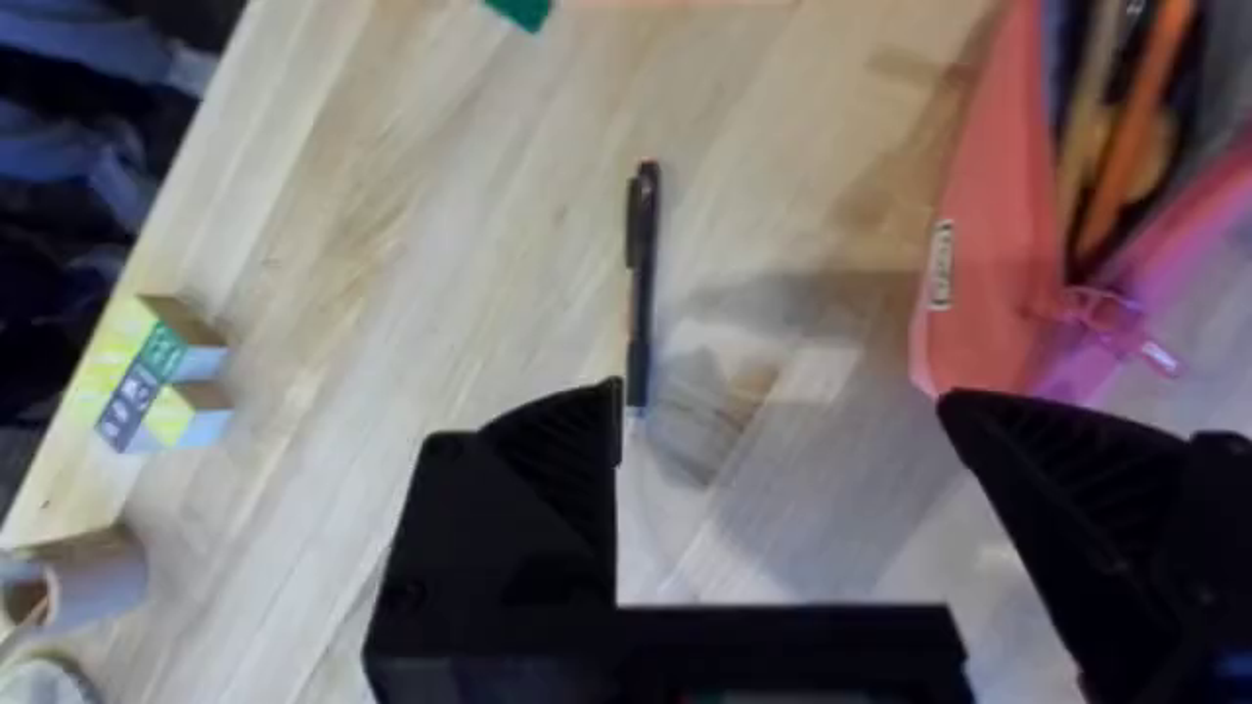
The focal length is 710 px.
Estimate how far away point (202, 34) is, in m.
1.557
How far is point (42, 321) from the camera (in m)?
1.488
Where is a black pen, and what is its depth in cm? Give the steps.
Position in the image: (640, 276)
Edge pixels: (643, 163), (643, 407)
Span in pixels = 407 - 163 = 244 px
Physical span ≈ 12.6 cm
Depth = focal length × physical span / span in pixels = 710 × 12.6 / 244 = 36.7 cm
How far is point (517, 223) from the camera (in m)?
0.399
